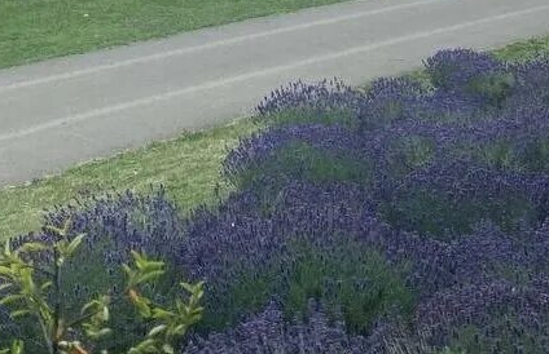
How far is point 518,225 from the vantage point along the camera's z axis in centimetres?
650

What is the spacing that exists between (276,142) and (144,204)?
4.56 ft

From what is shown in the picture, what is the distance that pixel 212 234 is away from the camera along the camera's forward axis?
6.07m

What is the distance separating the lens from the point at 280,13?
63.3ft

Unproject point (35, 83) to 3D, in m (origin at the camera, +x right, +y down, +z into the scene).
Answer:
(-2.40, -0.94, 14.11)

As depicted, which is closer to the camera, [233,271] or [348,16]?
[233,271]

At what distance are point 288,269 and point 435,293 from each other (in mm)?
675

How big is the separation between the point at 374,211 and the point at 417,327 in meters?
2.06

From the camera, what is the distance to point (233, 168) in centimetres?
795

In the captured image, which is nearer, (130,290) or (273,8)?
(130,290)

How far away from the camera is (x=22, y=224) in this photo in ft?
29.8

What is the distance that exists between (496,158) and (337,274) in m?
2.43

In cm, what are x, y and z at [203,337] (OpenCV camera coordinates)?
(-27, 62, 543)

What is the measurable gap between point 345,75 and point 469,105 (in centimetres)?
516

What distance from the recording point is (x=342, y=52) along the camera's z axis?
16446mm

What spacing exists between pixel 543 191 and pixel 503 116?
2.06 m

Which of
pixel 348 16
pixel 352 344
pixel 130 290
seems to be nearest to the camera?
pixel 130 290

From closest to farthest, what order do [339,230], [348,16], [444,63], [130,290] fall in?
[130,290] < [339,230] < [444,63] < [348,16]

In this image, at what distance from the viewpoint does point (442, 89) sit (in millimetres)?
11057

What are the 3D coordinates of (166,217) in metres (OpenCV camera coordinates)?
(-0.52, 0.19, 6.72)

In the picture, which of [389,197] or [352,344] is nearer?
[352,344]

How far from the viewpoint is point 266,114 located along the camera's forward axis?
10.3 metres

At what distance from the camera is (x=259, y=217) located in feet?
20.5
